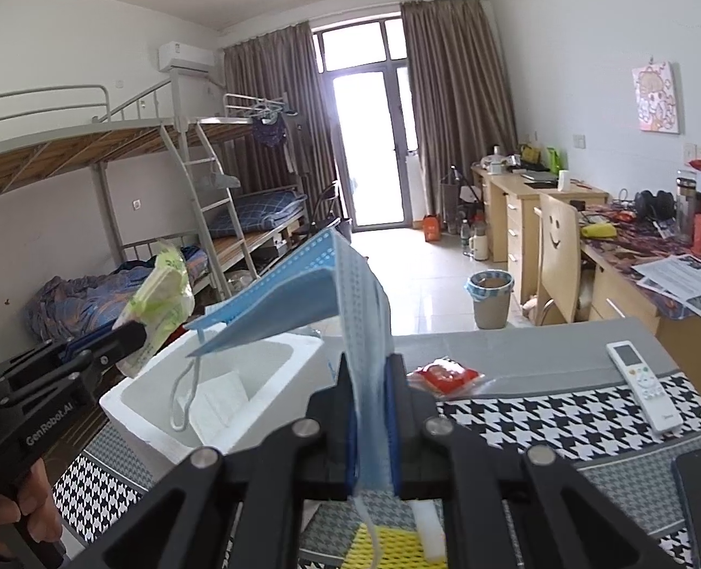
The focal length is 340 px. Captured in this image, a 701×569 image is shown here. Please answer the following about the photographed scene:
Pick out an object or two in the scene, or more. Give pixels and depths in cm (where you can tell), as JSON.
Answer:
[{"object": "houndstooth cloth", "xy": [560, 418], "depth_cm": 33.2}, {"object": "blue face mask", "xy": [309, 287], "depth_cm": 12.2}, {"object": "white remote", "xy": [642, 385], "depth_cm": 30.0}, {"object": "box", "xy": [239, 395]}, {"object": "yellow foam net", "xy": [402, 560]}, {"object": "red packet", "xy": [443, 374], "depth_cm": 43.0}]

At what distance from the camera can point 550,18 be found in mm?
1454

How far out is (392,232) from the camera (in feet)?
12.904

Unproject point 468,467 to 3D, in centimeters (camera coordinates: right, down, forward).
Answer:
(2.5, 4.0, 6.2)

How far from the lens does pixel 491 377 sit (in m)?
0.435

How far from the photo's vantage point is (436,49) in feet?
9.654

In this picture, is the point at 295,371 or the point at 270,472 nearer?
the point at 270,472

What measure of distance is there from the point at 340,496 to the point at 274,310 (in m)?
0.080

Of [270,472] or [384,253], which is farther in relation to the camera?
[384,253]

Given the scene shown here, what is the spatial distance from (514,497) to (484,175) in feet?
9.467

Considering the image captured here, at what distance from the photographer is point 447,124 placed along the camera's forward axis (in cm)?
327.9

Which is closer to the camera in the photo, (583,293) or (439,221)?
(583,293)

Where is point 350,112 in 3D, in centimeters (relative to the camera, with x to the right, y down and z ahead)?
(-2.6, -206.0, 363.8)

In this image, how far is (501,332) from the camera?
0.528 metres

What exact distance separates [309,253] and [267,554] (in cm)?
9.9

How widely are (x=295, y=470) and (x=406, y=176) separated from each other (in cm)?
403.4

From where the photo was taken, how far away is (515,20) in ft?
6.918

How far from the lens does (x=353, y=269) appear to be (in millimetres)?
116
